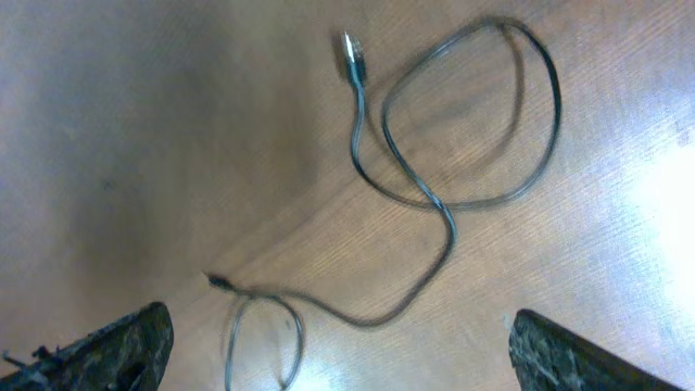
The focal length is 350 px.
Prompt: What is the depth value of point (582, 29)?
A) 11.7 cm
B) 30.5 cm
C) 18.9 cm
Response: C) 18.9 cm

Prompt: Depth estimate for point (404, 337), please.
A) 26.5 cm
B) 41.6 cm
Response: A) 26.5 cm

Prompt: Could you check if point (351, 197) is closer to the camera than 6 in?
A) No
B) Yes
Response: A) No

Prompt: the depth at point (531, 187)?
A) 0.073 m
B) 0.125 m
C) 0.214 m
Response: C) 0.214 m

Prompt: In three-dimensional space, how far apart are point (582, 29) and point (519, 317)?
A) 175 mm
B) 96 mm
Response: A) 175 mm

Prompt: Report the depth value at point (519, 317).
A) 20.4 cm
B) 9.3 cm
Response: B) 9.3 cm

